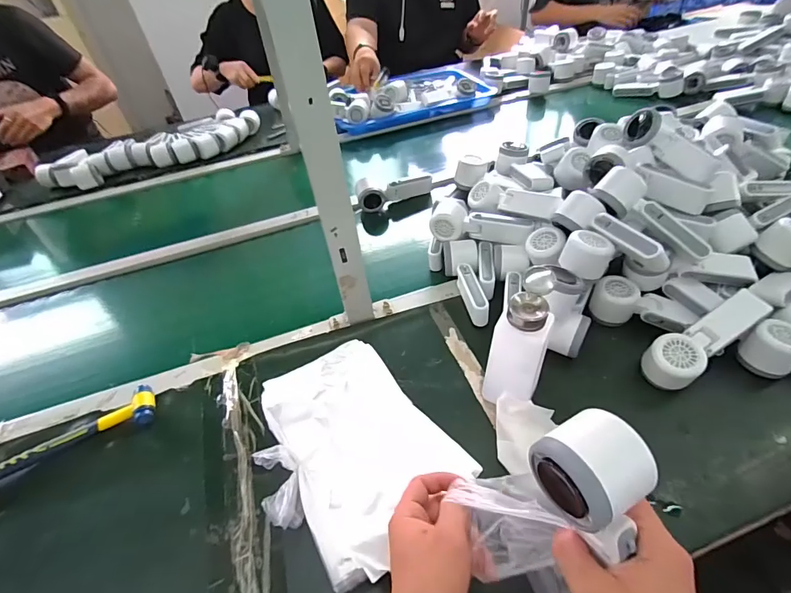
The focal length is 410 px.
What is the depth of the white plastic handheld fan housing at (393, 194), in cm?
88.5
